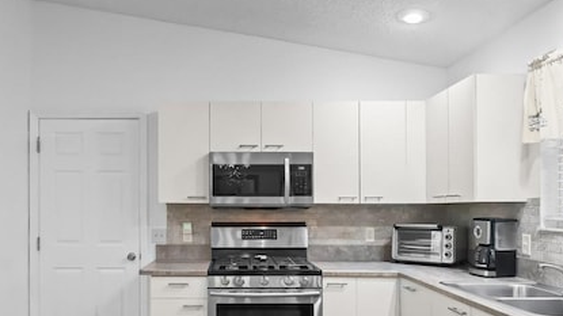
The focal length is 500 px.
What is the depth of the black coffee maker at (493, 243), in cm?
300.2
